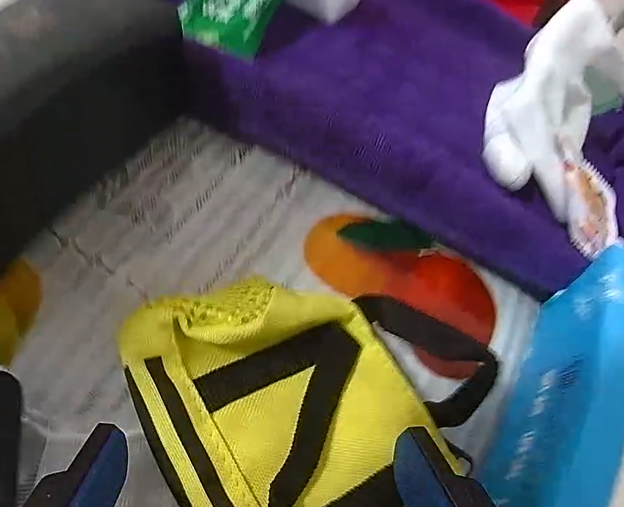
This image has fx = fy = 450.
- spatial distance the yellow pouch at <274, 447> to the blue tissue pack at <618, 447>: 0.097 m
- the small fruit-print sachet at <590, 194> z distance from camera: 0.193 m
- distance from camera to the yellow pouch at <274, 447>: 0.114 m
- the point at <450, 69>–the small fruit-print sachet at <590, 194> distance: 0.120 m
- direct distance the point at <488, 173>–the point at <118, 413>: 0.196 m
